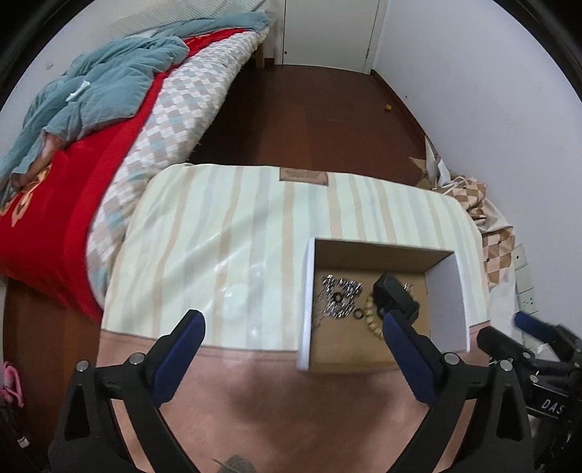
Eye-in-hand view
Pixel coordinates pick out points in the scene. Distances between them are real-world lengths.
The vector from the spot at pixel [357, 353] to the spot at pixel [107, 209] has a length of 40.6cm.
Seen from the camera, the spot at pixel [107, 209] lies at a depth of 25.3cm.
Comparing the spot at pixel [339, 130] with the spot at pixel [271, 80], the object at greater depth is the spot at pixel [271, 80].
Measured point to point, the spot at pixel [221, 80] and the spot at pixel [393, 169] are 89.4cm apart.
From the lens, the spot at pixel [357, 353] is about 22.9cm away.
